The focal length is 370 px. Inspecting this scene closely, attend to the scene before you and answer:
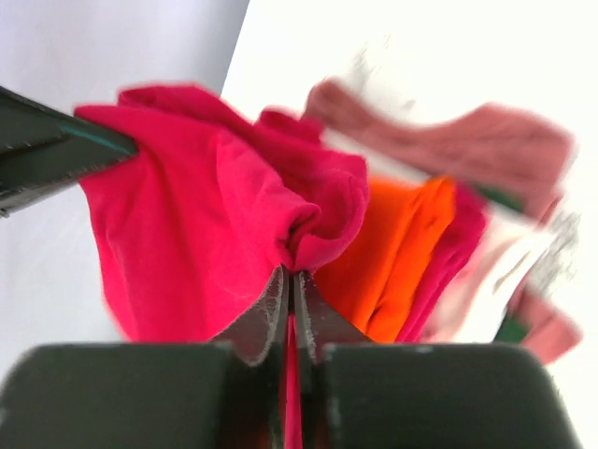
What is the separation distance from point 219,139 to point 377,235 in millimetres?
101

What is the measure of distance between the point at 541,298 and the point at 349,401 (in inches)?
10.21

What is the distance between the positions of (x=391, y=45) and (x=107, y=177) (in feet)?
0.871

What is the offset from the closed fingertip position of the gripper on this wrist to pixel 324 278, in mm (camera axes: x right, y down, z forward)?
(17, 9, 57)

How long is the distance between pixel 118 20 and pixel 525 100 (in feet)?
1.469

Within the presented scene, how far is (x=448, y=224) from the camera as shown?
207 millimetres

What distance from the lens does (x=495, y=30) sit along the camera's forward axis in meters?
0.272

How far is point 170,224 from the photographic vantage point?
0.217 m

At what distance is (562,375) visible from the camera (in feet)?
0.742

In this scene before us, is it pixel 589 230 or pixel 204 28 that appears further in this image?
pixel 204 28

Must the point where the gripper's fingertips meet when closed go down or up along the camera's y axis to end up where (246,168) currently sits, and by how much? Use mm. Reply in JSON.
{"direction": "up", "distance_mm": 46}

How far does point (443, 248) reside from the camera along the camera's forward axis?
0.207 metres

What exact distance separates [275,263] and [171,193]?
0.351 feet

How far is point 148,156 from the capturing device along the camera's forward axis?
0.228 meters

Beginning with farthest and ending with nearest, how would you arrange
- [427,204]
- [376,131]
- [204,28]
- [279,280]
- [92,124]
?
[204,28], [376,131], [92,124], [427,204], [279,280]

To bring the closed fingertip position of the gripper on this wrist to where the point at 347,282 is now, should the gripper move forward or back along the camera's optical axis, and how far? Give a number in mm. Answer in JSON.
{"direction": "forward", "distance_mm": 53}

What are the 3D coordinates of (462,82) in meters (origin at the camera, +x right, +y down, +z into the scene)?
(0.130, -0.112, 0.285)

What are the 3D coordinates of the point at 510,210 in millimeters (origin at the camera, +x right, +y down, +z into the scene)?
(131, -9, 223)

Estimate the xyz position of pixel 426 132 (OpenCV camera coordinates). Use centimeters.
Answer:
(10.5, -7.6, 29.6)

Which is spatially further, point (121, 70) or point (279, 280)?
point (121, 70)

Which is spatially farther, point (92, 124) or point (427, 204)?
point (92, 124)

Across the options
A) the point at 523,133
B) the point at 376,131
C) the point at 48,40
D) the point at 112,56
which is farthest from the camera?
the point at 112,56

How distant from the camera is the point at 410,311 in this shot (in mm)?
217

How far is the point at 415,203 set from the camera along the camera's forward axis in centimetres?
19.6

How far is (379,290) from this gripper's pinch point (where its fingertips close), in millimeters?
72

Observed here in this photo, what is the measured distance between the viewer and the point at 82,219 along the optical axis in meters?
0.499

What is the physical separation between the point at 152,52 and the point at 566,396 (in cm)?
54.9
